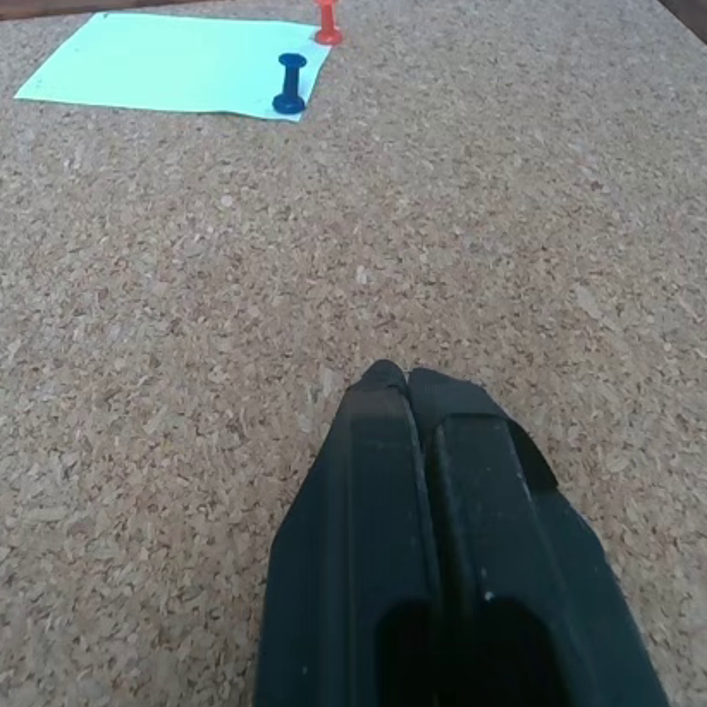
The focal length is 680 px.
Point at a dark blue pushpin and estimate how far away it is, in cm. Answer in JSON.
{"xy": [293, 81], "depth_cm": 16.4}
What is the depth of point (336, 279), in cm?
12.7
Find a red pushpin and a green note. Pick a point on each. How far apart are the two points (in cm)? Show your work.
Red pushpin: pixel (327, 18), depth ≈ 18.8 cm
Green note: pixel (169, 64), depth ≈ 18.3 cm
Gap across the image ≈ 4.5 cm
Depth gap = 18.8 - 18.3 = 0.5 cm
Straight-line distance = √(gap across the image² + depth gap²) = √(4.5² + 0.5²) = 4.5 cm
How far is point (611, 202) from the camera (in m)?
0.140
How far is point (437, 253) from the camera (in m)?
0.131
